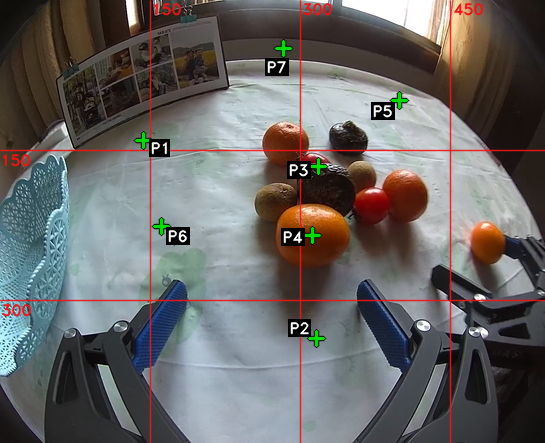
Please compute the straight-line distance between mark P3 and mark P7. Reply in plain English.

Mark P3 and mark P7 are 64.5 cm apart.

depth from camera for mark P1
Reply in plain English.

From the lens, mark P1 is about 20.5 cm away.

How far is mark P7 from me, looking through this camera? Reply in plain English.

In camera coordinates, mark P7 has a depth of 49.7 cm.

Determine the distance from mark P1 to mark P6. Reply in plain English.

The distance of mark P1 from mark P6 is about 14.4 cm.

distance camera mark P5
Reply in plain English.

The distance between the lens and mark P5 is 30.9 cm.

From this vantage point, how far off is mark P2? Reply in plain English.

The range from the camera to mark P2 is 10.0 cm.

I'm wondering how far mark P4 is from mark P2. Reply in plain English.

Taking depth into account, mark P2 and mark P4 are 5.7 cm apart.

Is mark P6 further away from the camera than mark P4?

yes

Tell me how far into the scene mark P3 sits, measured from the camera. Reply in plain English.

The estimated depth of mark P3 from the camera is 12.0 cm.

